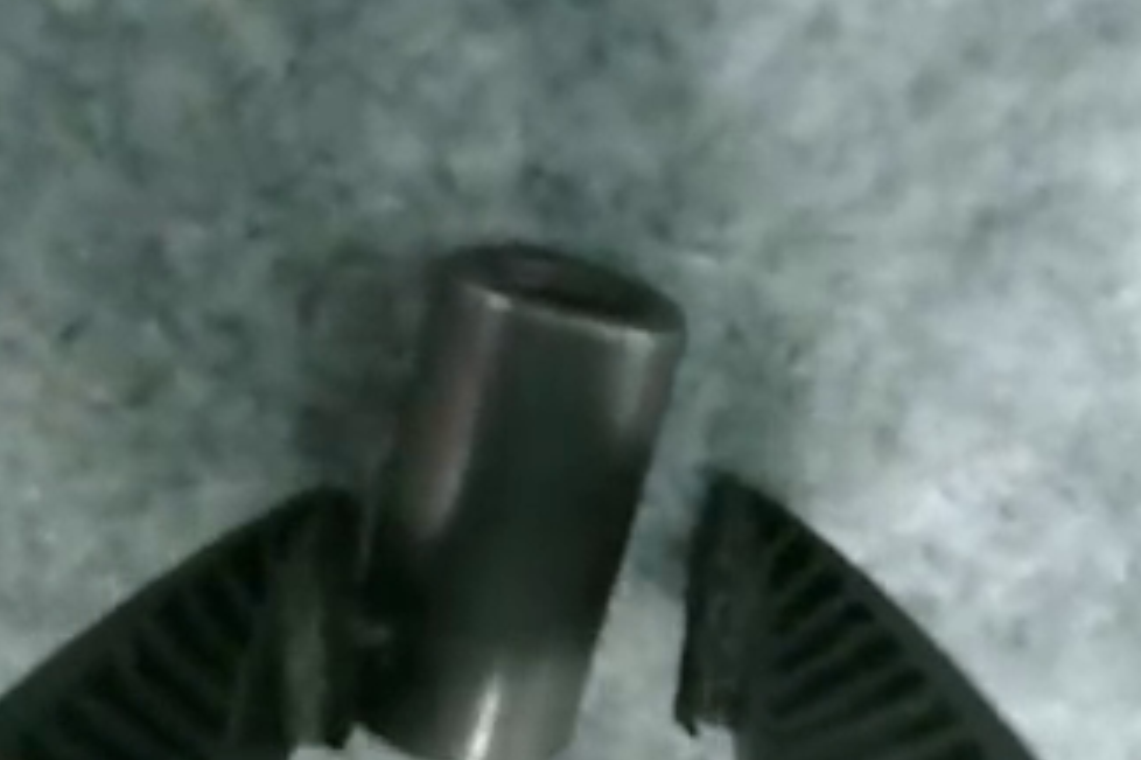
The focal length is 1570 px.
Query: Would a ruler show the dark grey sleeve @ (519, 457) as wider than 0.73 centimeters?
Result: Yes
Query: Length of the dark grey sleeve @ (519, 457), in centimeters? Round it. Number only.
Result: 4
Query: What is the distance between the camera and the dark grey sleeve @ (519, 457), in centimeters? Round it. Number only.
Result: 10
